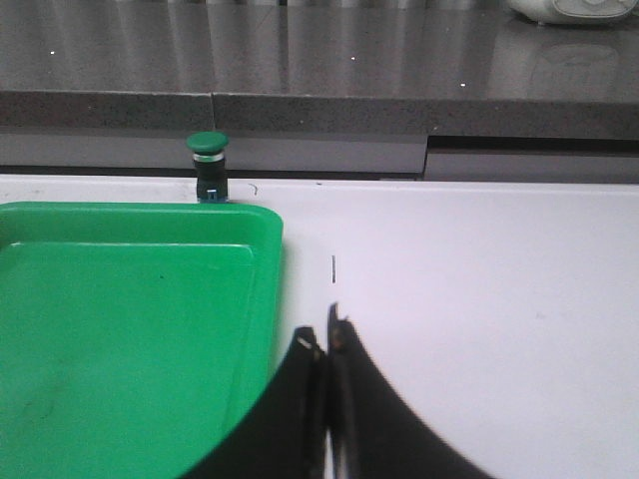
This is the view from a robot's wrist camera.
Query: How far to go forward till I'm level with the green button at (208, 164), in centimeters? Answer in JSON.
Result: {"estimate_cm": 33.6}
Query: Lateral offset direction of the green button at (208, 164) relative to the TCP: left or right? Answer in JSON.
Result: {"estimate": "left"}
